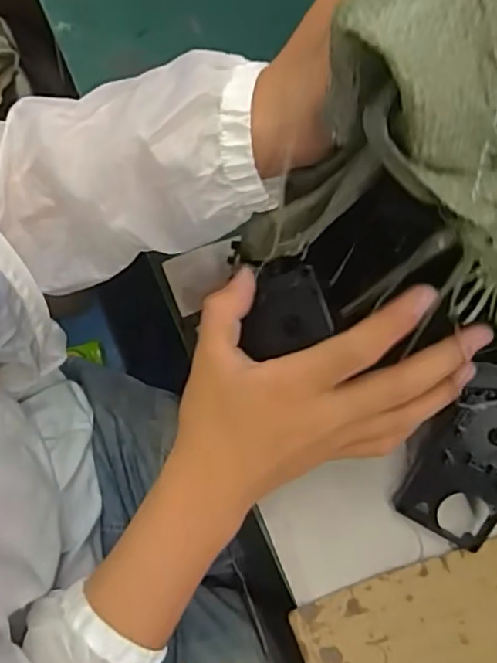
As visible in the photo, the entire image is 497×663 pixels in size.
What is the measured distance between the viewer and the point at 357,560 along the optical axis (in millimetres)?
409

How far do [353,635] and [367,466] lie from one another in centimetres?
11.1

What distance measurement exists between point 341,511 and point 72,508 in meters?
0.21

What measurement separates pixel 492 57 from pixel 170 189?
15.8 cm

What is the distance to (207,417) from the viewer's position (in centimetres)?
32.8

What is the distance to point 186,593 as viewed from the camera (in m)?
0.35

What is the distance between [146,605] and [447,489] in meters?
0.21

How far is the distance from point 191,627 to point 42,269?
13.70 inches

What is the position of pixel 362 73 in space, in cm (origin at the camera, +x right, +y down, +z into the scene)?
(4.3, -9.8, 24.2)

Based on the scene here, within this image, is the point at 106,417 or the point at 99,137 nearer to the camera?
the point at 99,137

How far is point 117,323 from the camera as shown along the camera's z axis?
3.714ft

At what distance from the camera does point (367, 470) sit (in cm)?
42.4

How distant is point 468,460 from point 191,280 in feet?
0.77

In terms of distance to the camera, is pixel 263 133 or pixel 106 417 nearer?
pixel 263 133

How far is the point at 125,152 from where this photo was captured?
308 millimetres

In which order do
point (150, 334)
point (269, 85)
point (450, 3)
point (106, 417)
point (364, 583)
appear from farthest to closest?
1. point (150, 334)
2. point (106, 417)
3. point (364, 583)
4. point (269, 85)
5. point (450, 3)

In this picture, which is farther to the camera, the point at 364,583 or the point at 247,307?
the point at 364,583

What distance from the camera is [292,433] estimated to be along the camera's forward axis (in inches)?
12.88

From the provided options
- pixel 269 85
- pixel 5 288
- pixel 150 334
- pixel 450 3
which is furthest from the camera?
pixel 150 334

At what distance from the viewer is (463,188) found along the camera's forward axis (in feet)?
0.86

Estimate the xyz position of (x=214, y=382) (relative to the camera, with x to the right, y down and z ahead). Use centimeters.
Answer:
(-2.0, 2.9, 33.4)

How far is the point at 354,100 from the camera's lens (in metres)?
0.26

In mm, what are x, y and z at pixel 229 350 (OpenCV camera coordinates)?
(-11, 11, 338)
